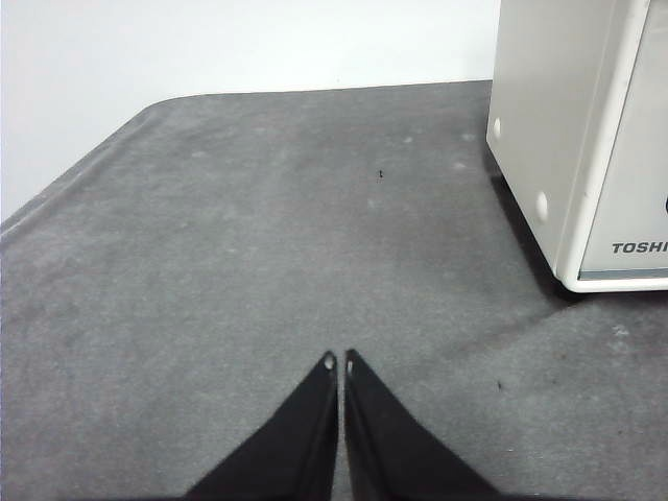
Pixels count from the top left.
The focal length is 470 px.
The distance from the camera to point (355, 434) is 8.9 cm.
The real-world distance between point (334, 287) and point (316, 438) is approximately 24.9 cm.
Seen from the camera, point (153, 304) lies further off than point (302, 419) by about 24.4 cm.
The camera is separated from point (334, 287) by 32.7 cm.
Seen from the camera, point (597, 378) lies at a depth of 25.0 cm.
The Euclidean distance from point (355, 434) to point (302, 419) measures 1.1 cm.
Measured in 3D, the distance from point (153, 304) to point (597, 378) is 27.7 cm.
